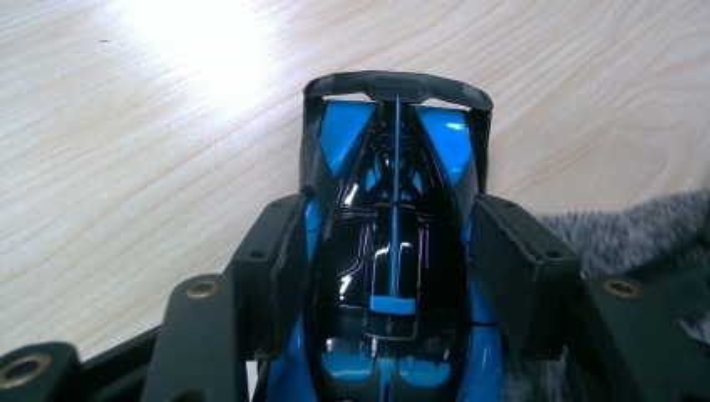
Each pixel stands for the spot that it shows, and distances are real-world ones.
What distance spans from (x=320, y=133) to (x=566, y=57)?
166 mm

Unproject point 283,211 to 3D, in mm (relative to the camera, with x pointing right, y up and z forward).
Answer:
(-17, -3, 88)

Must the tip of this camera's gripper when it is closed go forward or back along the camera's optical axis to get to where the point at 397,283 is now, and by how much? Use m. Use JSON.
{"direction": "back", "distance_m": 0.029}

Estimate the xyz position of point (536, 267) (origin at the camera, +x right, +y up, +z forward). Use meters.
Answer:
(0.033, -0.012, 0.065)

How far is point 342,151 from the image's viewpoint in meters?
0.111

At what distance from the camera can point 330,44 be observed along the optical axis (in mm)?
198

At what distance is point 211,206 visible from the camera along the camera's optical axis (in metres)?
0.144

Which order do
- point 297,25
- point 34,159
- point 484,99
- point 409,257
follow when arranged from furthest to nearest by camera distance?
point 297,25 → point 34,159 → point 484,99 → point 409,257

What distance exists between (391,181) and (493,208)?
1.08 inches

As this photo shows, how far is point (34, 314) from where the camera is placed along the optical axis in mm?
120

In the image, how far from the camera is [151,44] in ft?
0.627

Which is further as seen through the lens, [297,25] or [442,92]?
[297,25]

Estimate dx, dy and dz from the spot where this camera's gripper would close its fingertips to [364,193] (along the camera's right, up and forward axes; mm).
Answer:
(-7, 10, -16)

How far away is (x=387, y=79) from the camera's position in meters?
0.127

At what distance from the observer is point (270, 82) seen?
181 mm

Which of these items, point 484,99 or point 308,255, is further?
point 484,99

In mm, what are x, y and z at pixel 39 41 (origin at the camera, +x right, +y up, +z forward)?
(-165, 83, 188)

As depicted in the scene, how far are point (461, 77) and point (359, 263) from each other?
0.459 feet

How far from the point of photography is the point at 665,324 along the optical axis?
0.054 metres

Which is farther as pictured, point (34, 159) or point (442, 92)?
point (34, 159)

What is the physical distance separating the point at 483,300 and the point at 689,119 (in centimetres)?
17.7

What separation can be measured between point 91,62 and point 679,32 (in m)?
0.332

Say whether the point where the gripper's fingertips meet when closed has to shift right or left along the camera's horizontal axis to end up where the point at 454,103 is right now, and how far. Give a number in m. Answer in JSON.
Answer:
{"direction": "right", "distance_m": 0.024}

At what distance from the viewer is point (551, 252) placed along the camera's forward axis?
0.220 feet

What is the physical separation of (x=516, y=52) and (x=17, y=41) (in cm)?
26.5

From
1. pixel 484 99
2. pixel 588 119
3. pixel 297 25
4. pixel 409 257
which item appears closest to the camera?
pixel 409 257

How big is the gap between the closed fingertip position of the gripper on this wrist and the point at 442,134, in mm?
34
